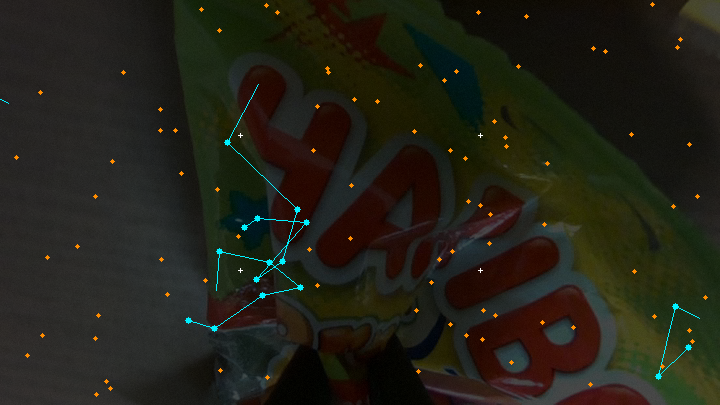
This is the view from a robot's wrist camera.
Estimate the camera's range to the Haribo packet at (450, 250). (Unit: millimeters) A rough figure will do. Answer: The depth is 74 mm.
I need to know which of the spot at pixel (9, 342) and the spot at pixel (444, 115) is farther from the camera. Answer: My answer is the spot at pixel (9, 342).
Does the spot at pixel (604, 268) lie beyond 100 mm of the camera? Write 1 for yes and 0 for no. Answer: 0
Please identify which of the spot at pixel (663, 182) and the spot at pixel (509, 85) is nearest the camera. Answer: The spot at pixel (509, 85), I think.
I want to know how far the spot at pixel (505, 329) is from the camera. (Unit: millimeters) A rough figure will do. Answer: 81 mm or so.
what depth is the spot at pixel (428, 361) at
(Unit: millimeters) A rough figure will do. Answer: Around 83 mm.
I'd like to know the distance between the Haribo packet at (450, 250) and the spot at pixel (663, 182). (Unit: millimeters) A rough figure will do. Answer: 53 mm or so.
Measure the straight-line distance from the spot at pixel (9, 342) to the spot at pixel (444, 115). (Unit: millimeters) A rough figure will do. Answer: Roughly 119 mm in a straight line.
